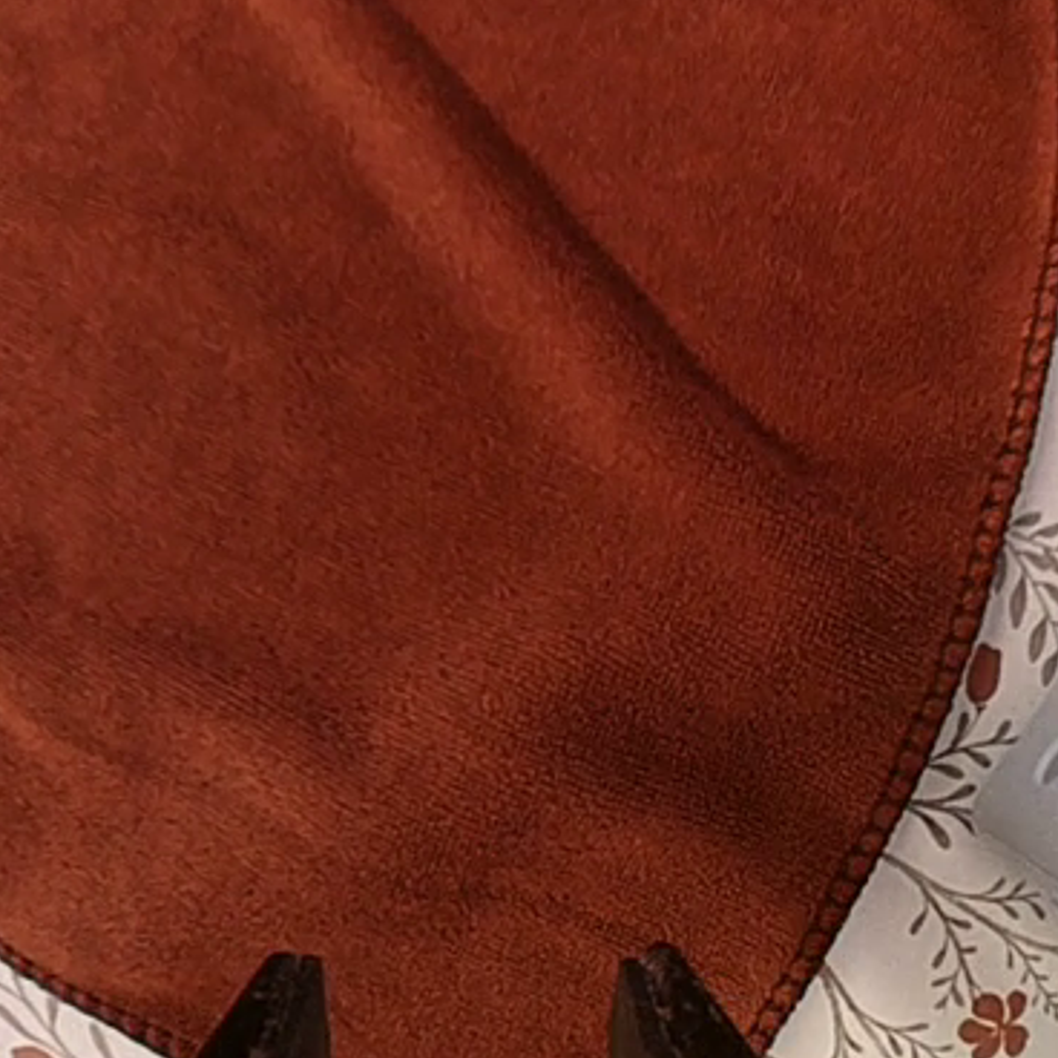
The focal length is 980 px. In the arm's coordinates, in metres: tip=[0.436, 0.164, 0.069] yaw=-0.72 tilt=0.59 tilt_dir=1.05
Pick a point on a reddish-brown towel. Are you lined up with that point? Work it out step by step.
Reddish-brown towel: pixel (288, 372)
Spot straight below the gripper: (514, 864)
Error right in the picture ≈ -0.035 m
Error up in the picture ≈ 0.082 m
Picture right, in the arm's axes = (cos(yaw), sin(yaw)) = (cos(-0.72), sin(-0.72)) = (0.752, -0.659)
Picture up, in the arm's axes = (-sin(yaw), cos(yaw)) = (0.659, 0.752)
Move = error right × picture right + error up × picture up = -0.035 × (0.752, -0.659) + 0.082 × (0.659, 0.752) = (0.028, 0.085) m
Goal = tip + move = (0.436, 0.164) + (0.028, 0.085) = (0.464, 0.249) m
Length of the move = √(0.028² + 0.085²) = 0.089 m
Lined up (within 0.02 m)? 0.089 ≥ 0.02, so no
